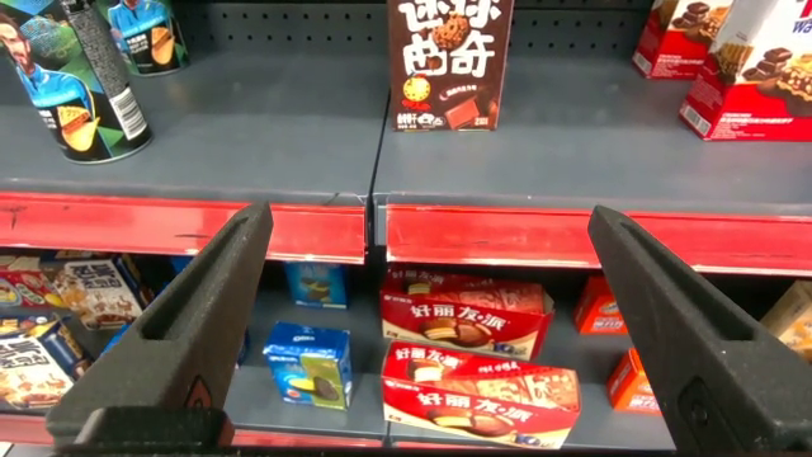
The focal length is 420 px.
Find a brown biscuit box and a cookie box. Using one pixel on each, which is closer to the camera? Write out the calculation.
Brown biscuit box: pixel (449, 33), depth ≈ 29.0 cm
Cookie box: pixel (466, 394), depth ≈ 48.0 cm
Compare the depths: 29.0 < 48.0
Closer to the camera: brown biscuit box
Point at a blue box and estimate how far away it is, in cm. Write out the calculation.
Location: (317, 279)
Edges: (290, 284), (346, 286)
Size in the image = √((346 − 290)² + (286 − 284)²) = 56 px
Real size ≈ 9.3 cm
Distance from the camera = focal length × real size ÷ size in the image = 420 × 9.3 ÷ 56 = 69.8 cm
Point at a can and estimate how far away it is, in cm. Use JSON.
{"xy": [78, 86], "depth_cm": 28.1}
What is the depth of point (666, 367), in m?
0.086
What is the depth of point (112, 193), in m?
0.287
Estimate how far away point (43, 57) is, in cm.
26.4
